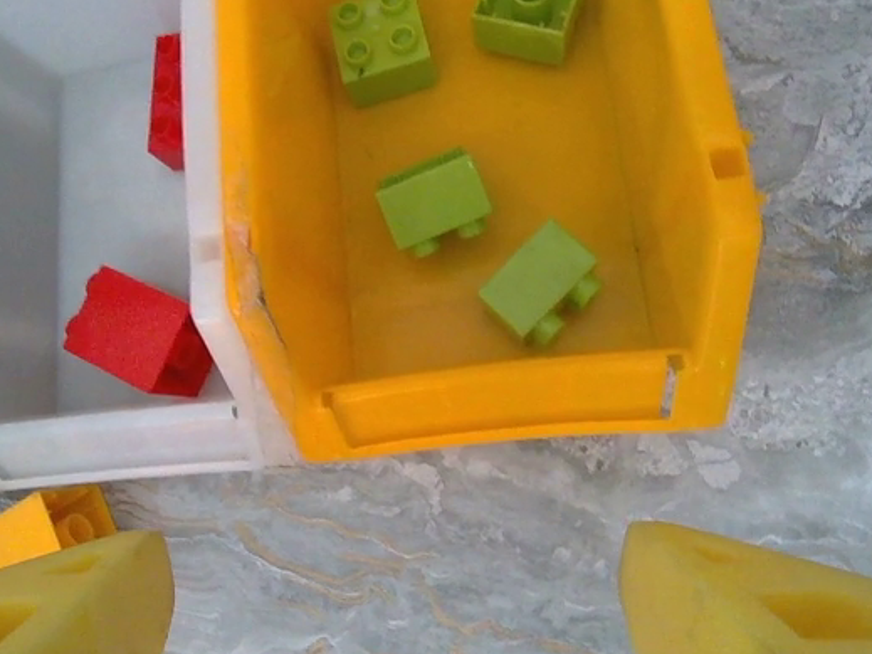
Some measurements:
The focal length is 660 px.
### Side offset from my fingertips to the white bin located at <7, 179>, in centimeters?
In the left-right direction, the white bin located at <7, 179> is displaced from the claw by 14.3 centimeters to the left.

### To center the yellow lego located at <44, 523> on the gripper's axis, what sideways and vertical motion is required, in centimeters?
To center the yellow lego located at <44, 523> on the tool axis, the gripper moves 11.4 centimeters to the left and 8.4 centimeters down.

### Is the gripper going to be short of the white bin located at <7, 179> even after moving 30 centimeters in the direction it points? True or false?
False.

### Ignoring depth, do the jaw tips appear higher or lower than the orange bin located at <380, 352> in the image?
In the image, the jaw tips appear lower than the orange bin located at <380, 352>.

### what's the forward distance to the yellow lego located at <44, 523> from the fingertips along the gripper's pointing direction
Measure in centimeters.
Moving straight along its axis, the tool tip reaches the level of the yellow lego located at <44, 523> after 9.6 centimeters.

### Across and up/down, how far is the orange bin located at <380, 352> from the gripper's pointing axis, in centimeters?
The in-plane displacement from the gripper axis to the orange bin located at <380, 352> amounts to 0.3 centimeters to the left and 3.8 centimeters down.

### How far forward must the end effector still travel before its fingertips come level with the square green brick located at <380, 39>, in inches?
The remaining forward travel before the fingers are even with the square green brick located at <380, 39> is 6.9 inches.

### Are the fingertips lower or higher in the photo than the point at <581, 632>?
In the photo, the fingertips appear higher than the point at <581, 632>.

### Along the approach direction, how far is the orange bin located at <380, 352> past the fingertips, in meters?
Moving straight along its axis, the tool tip reaches the level of the orange bin located at <380, 352> after 0.129 meters.

